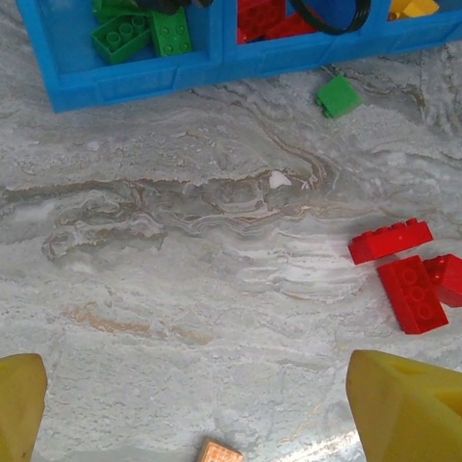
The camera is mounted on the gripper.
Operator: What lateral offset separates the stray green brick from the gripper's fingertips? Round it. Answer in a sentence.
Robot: That's 15 centimetres right.
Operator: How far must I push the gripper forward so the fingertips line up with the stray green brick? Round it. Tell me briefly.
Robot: 33 centimetres or so.
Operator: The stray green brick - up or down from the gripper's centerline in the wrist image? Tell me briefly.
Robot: Up, in the image.
